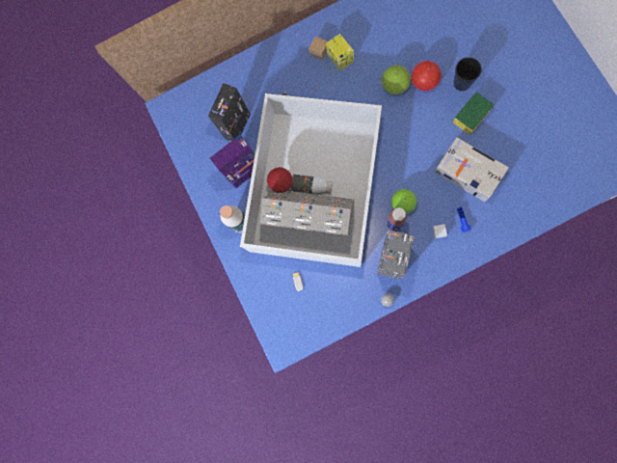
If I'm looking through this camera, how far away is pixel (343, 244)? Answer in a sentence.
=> The camera is 4.6 feet from pixel (343, 244).
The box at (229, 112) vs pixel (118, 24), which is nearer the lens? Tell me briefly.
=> Closer: the box at (229, 112)
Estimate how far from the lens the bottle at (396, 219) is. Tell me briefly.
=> About 4.2 feet.
